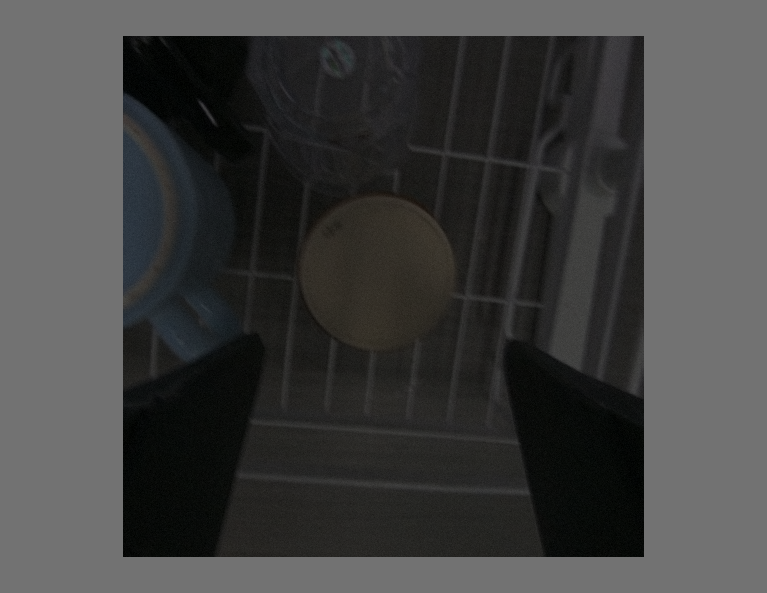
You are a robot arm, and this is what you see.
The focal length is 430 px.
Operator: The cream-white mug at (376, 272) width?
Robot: 6.4 cm
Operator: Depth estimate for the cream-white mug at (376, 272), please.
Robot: 17.3 cm
